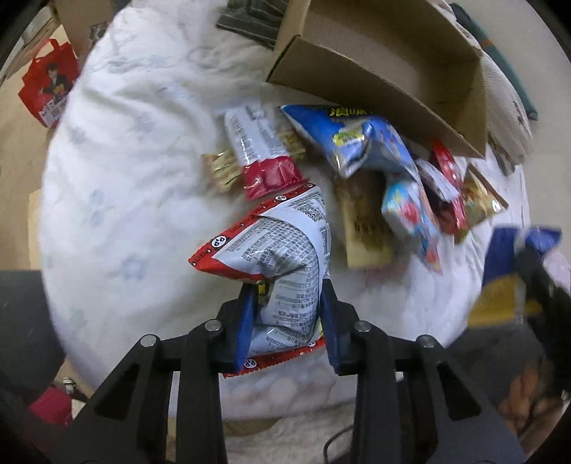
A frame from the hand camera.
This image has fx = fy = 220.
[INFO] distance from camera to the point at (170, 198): 15.1 cm
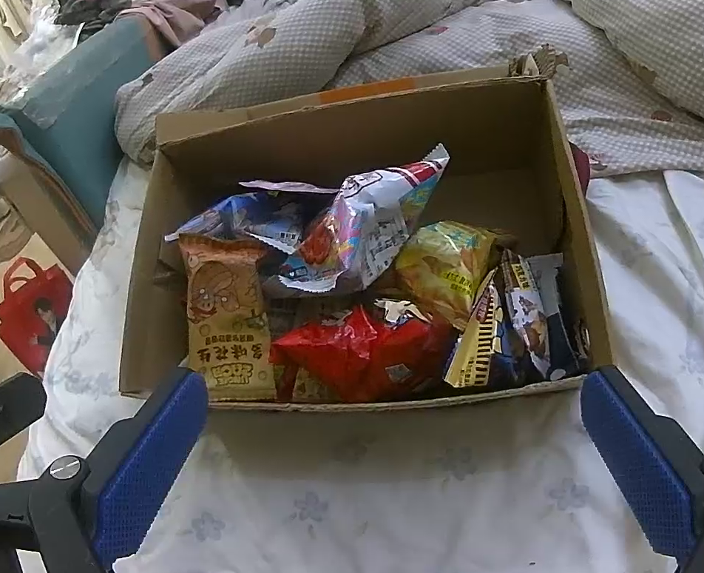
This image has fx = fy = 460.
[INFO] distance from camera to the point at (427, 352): 22.8 cm
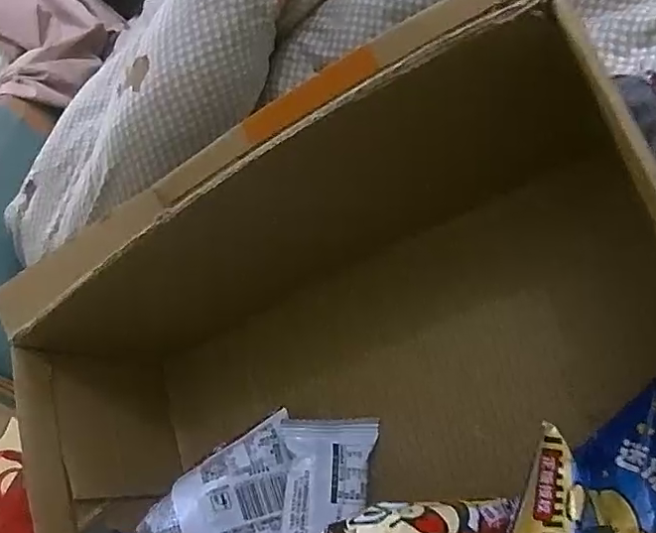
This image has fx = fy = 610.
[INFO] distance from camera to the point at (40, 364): 27.9 cm
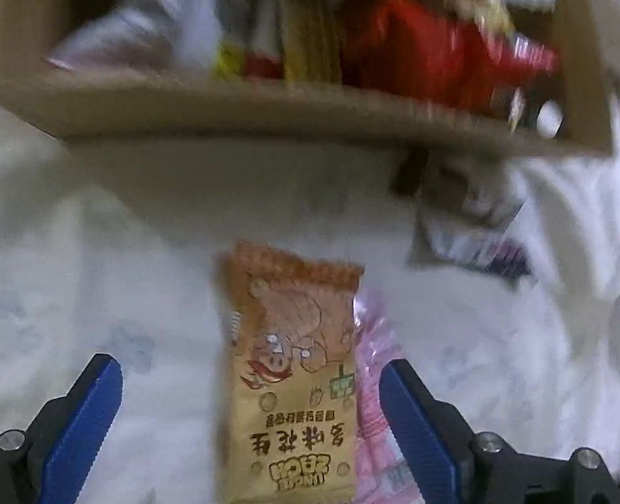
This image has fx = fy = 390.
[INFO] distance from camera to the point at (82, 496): 10.8 cm
